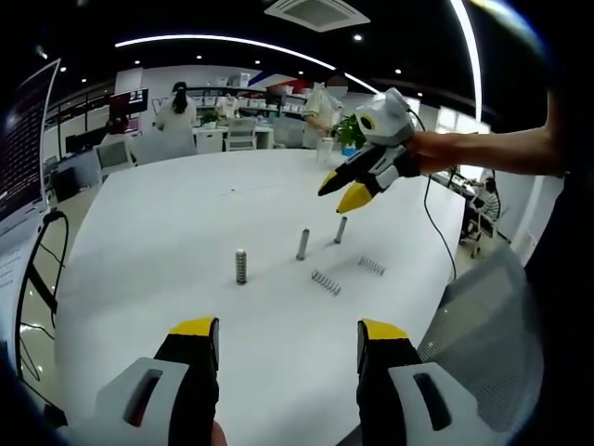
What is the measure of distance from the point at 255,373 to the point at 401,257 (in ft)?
1.220

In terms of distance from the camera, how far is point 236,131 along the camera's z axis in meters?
2.664

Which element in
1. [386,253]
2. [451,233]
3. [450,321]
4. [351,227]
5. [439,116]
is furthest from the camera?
[439,116]

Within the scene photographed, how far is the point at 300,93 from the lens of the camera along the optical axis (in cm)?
510.4

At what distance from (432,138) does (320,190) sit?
209 millimetres

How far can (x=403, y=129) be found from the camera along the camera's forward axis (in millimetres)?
215

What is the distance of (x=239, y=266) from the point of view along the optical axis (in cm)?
26.1

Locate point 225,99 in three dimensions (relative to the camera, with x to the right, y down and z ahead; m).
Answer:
(-1.447, -2.842, 3.346)

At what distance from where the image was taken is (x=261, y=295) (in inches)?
10.61

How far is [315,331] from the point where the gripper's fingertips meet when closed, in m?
0.136

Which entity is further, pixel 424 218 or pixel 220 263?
pixel 424 218

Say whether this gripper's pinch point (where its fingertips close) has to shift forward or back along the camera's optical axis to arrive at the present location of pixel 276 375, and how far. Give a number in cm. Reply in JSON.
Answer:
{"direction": "forward", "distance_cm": 5.7}

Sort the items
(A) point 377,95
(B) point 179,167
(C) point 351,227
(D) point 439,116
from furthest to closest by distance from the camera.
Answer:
(A) point 377,95, (D) point 439,116, (B) point 179,167, (C) point 351,227

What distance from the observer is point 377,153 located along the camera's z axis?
0.271 m

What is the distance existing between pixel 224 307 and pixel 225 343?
0.055m

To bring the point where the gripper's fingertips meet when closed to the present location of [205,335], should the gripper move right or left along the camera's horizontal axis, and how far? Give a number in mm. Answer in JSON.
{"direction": "left", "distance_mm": 45}

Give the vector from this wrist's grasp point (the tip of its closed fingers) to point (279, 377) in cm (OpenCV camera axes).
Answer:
(-1.7, 10.0, 5.6)

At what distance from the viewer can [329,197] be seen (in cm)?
62.1

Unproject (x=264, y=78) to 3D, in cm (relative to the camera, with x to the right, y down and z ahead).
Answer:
(-84.0, -455.7, 447.8)

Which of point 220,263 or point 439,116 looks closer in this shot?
point 220,263

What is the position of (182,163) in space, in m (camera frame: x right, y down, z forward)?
(-0.537, -0.337, 0.809)

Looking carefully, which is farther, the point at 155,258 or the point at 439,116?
the point at 439,116

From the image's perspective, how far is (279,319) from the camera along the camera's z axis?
240 mm

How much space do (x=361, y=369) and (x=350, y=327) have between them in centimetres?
18.0

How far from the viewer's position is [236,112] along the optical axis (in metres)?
3.636

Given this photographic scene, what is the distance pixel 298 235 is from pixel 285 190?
26.1 cm

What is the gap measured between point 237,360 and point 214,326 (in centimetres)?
13.3
